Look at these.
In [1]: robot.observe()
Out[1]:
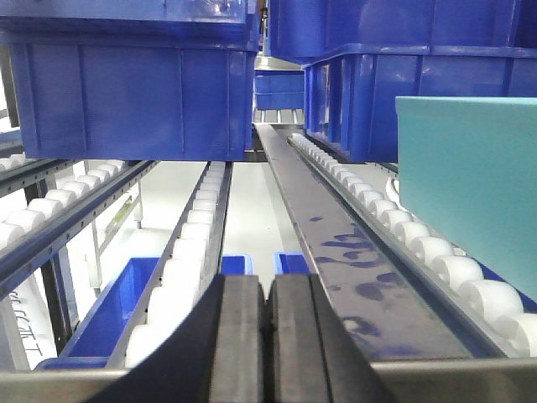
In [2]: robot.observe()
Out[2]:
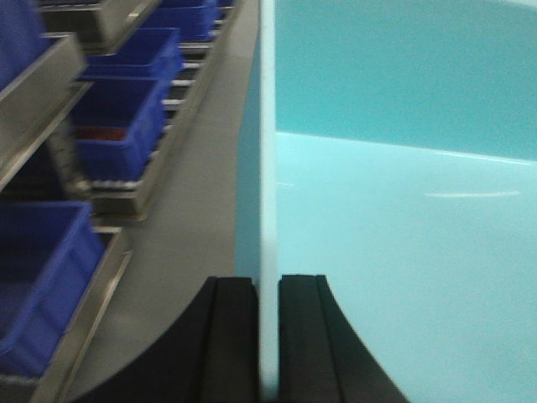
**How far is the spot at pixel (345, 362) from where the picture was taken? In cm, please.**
8.1 centimeters.

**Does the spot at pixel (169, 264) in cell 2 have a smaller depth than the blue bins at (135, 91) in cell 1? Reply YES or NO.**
NO.

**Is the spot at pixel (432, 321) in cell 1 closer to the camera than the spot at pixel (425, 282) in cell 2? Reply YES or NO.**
YES.

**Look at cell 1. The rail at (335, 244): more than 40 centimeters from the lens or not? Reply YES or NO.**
NO.

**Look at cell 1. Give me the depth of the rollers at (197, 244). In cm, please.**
32.0 centimeters.

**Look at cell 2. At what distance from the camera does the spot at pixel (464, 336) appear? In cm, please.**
23.1 centimeters.

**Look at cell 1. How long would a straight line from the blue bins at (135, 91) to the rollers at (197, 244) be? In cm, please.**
31.9 centimeters.

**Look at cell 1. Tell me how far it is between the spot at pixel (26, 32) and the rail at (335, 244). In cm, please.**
49.0 centimeters.

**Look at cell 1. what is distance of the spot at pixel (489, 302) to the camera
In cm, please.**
23.3 centimeters.

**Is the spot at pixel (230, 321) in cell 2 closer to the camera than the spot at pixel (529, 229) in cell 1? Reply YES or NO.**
YES.

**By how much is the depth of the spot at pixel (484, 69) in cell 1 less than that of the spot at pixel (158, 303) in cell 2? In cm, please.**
55.3 centimeters.

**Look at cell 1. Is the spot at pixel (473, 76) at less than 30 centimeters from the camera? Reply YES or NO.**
NO.

